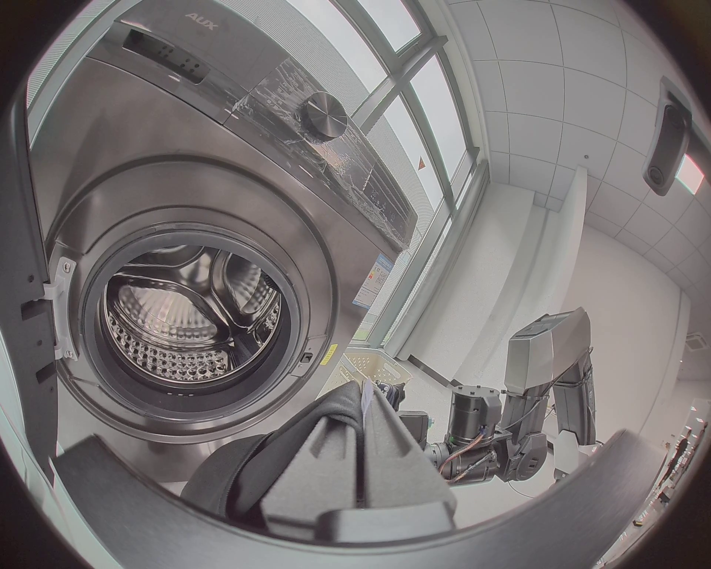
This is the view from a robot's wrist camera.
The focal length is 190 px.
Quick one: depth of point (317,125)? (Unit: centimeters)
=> 17.2
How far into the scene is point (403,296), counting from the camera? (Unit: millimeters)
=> 2071
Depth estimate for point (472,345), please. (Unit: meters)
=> 1.958
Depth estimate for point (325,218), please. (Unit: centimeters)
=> 25.7
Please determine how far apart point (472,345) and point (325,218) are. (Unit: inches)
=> 92.0
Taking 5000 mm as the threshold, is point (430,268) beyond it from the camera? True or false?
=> False.
